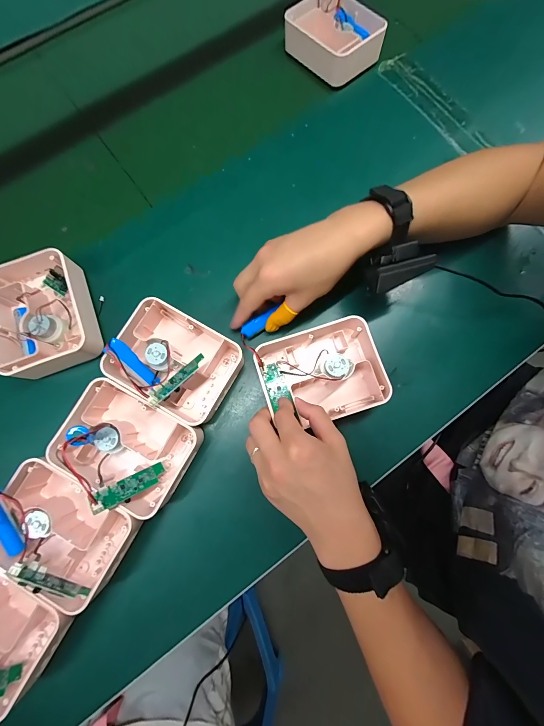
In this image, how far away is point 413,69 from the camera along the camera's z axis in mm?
432

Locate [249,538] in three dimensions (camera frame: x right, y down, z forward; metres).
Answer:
(-0.025, 0.193, 0.326)

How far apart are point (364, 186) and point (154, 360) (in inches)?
13.97

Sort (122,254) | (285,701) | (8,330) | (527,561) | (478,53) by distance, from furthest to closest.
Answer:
(285,701), (478,53), (122,254), (8,330), (527,561)

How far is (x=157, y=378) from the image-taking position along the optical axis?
331 mm

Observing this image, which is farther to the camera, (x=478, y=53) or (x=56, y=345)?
(x=478, y=53)

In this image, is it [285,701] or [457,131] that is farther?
[285,701]

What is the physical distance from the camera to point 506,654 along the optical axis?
8.92 inches

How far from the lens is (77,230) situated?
0.40 metres

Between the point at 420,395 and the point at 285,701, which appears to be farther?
the point at 285,701

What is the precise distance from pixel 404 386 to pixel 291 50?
1.743 feet

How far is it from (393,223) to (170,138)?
0.35 m

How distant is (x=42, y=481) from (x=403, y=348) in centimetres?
43.3

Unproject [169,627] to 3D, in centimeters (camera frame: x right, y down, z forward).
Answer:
(-10.6, 27.3, 30.6)

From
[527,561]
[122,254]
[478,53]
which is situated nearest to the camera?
[527,561]

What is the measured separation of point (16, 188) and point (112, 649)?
1.937 ft

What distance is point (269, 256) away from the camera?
0.29m

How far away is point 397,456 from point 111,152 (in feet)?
1.85

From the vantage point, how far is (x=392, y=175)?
1.341ft

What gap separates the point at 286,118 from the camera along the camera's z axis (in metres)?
0.42

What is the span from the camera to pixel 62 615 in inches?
10.69

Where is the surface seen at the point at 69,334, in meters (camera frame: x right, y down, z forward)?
(-0.235, -0.033, 0.345)

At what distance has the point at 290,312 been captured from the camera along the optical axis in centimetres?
32.2
